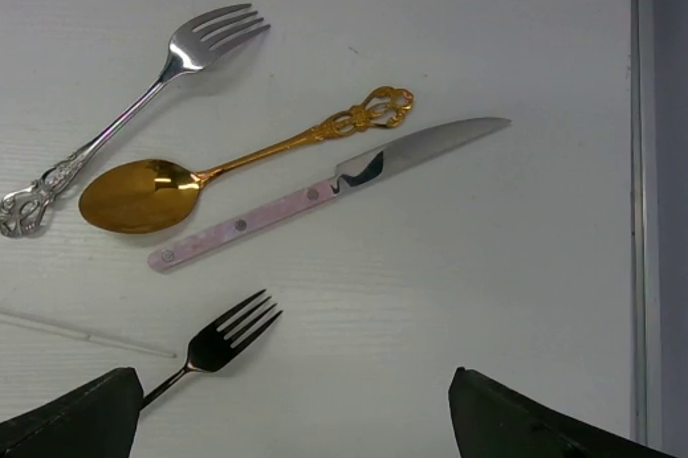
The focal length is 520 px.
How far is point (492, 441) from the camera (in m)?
0.116
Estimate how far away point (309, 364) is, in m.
0.310
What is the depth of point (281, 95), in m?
0.315
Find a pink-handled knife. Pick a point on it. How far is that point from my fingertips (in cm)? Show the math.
Where the fingertips would meet: at (291, 380), depth ≈ 14.9 cm
Pink-handled knife: at (423, 144), depth ≈ 31.8 cm
Forward = object depth − fingertip depth = 31.8 − 14.9 = 16.9 cm
Right of the fingertips ≈ 8.1 cm
Down from the fingertips ≈ -12.0 cm
Distance = √(forward² + right² + down²) = √(16.9² + 8.1² + (-12.0)²) = 22.3 cm
